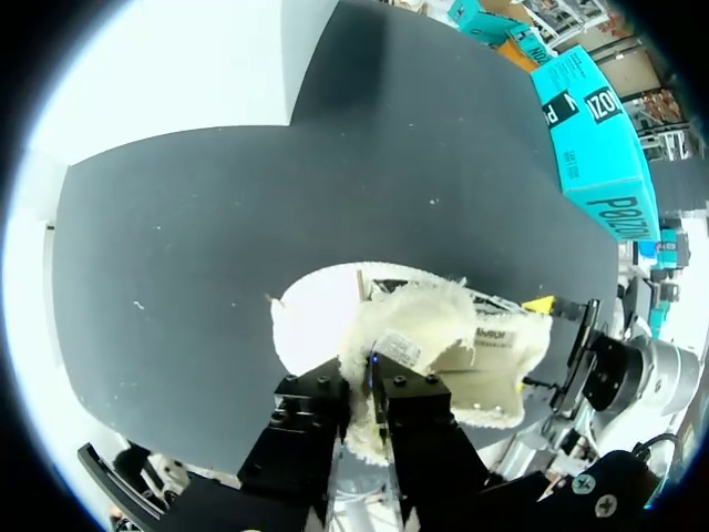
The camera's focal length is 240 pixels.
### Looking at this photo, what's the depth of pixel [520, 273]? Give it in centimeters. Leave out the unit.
23

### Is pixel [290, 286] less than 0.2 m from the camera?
Yes.

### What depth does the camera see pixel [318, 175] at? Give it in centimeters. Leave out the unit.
18

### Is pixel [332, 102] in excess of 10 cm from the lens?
Yes.

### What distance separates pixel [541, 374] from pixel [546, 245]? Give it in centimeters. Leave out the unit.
19

